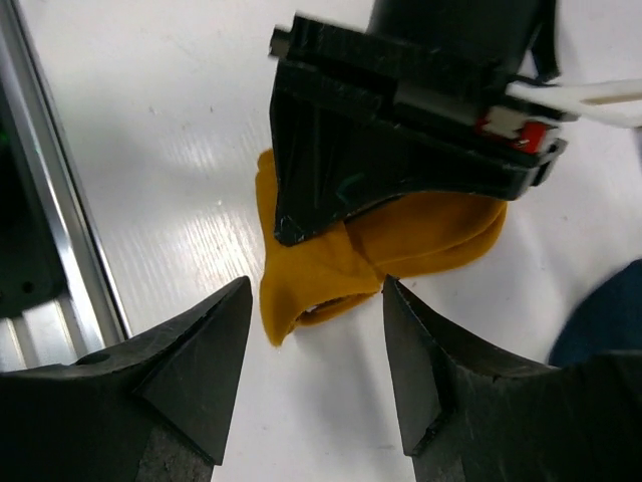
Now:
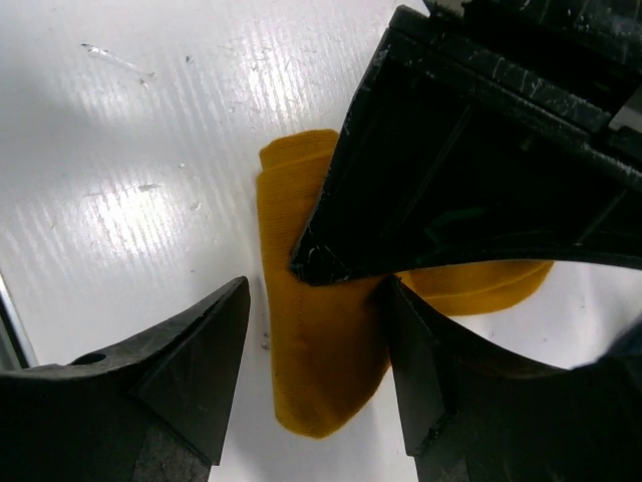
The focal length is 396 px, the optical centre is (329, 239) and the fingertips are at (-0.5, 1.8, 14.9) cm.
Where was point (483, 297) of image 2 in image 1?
[438, 257]
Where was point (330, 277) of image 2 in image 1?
[294, 238]
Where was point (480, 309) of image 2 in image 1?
[439, 268]
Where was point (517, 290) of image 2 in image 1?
[467, 251]
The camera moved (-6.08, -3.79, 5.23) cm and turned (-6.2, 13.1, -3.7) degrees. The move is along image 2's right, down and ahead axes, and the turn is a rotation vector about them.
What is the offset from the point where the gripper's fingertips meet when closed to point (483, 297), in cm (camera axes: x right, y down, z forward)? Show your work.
Match in image 1: (438, 257)
Lens distortion: small
Without the rotation = (438, 257) rotated by (6.2, -13.1, 3.7) degrees = (345, 218)
Disparity in x = 345 - 483 = -138 px
Pixels from centre = 345 - 329 = 16 px
Depth = (focal length * move right - pixels from centre * move ahead) / disparity = (396 * (-6.08) - 16 * 5.23) / (-138) = (-2407.68 - 83.68) / (-138) = -2491.36 / (-138) = 18.1 cm
Right of the camera = (x - centre x) * depth / focal length = (483 - 329) * 18.1 / 396 = 7.0 cm
Down from the camera = (y - centre y) * depth / focal length = (297 - 239) * 18.1 / 396 = 2.7 cm
Offset = (right, down, depth) - fingertips = (7.0, 2.7, 18.1) - (-0.5, 1.8, 14.9) = (7.5, 0.9, 3.2) cm
Between the fingers? no
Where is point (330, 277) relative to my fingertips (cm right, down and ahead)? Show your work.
Match in image 1: (294, 238)
Lens distortion: small
Without the rotation = (294, 238) rotated by (6.2, -13.1, 3.7) degrees = (200, 188)
Disparity in x = 200 - 330 = -130 px
Pixels from centre = 200 - 329 = -129 px
Depth = (focal length * move right - pixels from centre * move ahead) / disparity = (396 * (-6.08) - (-129) * 5.23) / (-130) = (-2407.68 - (-674.67)) / (-130) = -1733.01 / (-130) = 13.3 cm
Right of the camera = (x - centre x) * depth / focal length = (330 - 329) * 13.3 / 396 = 0.0 cm
Down from the camera = (y - centre y) * depth / focal length = (277 - 239) * 13.3 / 396 = 1.3 cm
Offset = (right, down, depth) - fingertips = (0.0, 1.3, 13.3) - (-0.5, 1.8, 14.9) = (0.5, -0.5, -1.6) cm
Between the fingers? maybe
